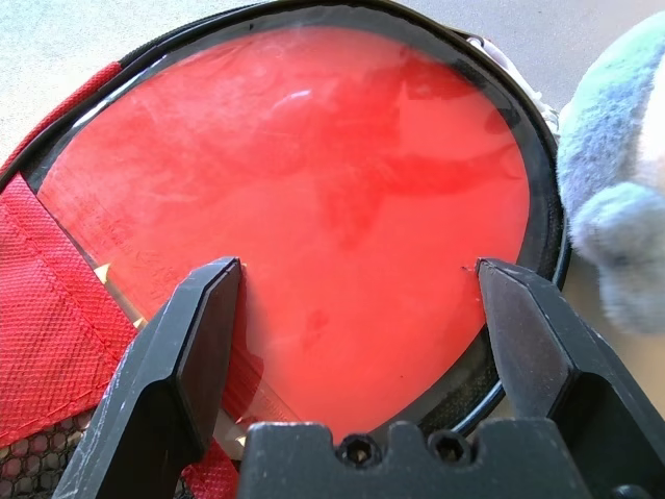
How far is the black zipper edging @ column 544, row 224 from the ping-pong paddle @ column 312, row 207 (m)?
About 0.080 meters.
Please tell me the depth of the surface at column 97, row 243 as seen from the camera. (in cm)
About 13.1 centimeters.
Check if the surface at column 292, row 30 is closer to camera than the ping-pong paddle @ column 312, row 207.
No.
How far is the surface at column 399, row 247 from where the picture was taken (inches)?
About 5.4 inches.
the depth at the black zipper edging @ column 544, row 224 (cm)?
About 14.0 centimeters.
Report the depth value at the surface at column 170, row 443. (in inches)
About 3.1 inches.
